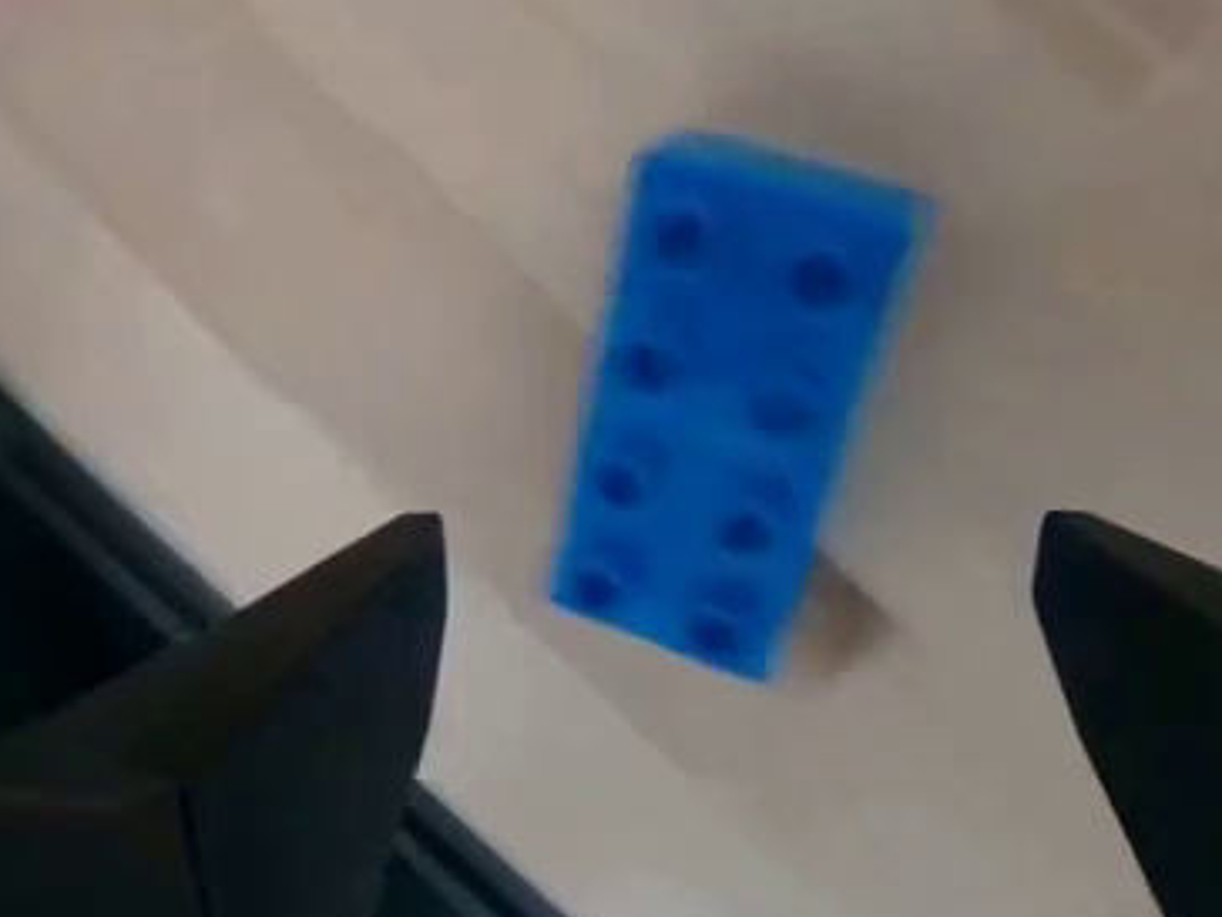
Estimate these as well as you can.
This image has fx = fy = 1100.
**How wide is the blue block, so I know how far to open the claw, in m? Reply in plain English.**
The blue block: about 0.030m.

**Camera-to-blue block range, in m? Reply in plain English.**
It's roughly 0.127m from the lens.

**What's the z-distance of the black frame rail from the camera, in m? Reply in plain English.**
I'd estimate 0.207m.

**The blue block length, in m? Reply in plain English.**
That's around 0.063m.

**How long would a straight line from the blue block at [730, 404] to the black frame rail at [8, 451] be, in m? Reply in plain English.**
Around 0.154m.

